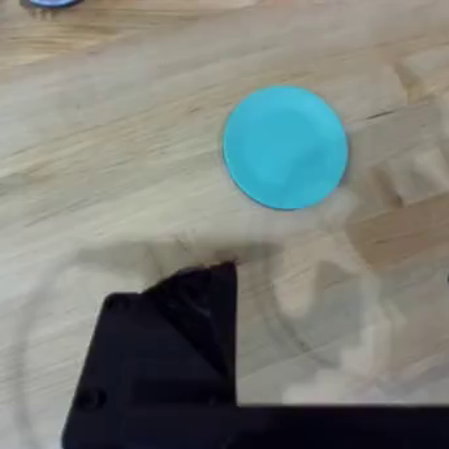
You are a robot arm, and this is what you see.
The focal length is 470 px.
The light-blue plate measures 0.11 metres across.
